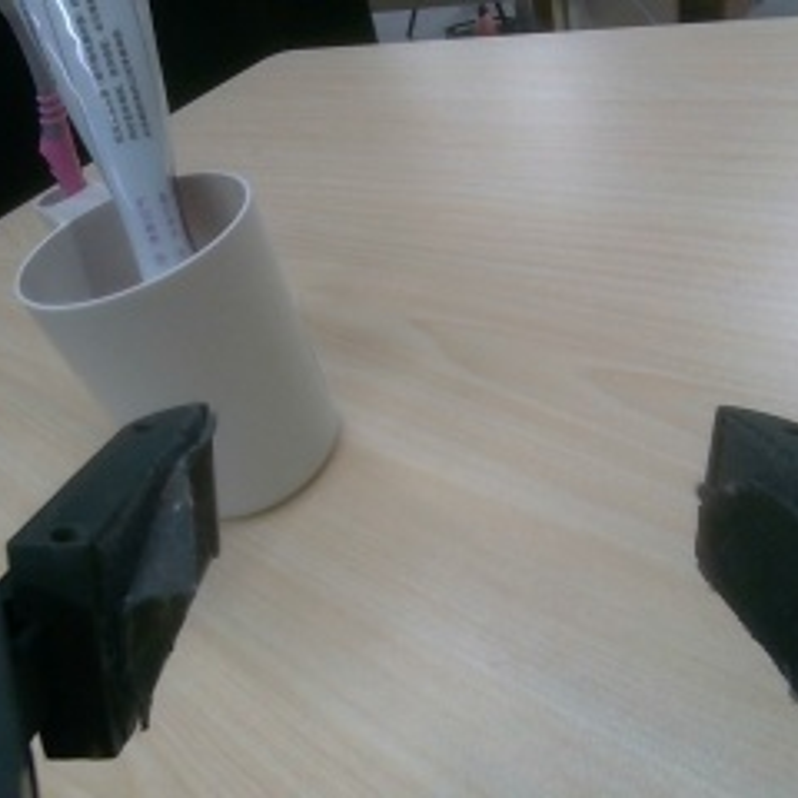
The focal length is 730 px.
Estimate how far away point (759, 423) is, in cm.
8.8
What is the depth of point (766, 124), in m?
0.357
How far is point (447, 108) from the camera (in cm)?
48.3
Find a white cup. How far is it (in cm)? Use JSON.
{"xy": [187, 337], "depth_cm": 20.4}
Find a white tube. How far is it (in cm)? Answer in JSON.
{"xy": [94, 38], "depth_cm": 20.2}
